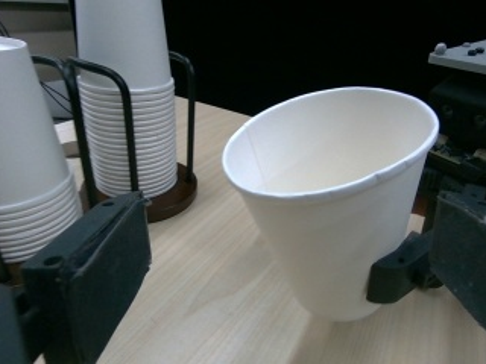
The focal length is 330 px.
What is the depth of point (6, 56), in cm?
17.7
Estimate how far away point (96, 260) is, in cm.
6.6
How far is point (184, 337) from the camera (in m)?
0.20
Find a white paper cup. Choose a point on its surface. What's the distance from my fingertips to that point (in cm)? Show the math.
Where the fingertips would meet: pixel (292, 204), depth ≈ 11.4 cm
White paper cup: pixel (324, 160), depth ≈ 16.6 cm
Forward = object depth - fingertip depth = 16.6 - 11.4 = 5.2 cm
Right of the fingertips ≈ 2.0 cm
Down from the fingertips ≈ -1.9 cm
Distance = √(forward² + right² + down²) = √(5.2² + 2.0² + (-1.9)²) = 5.9 cm
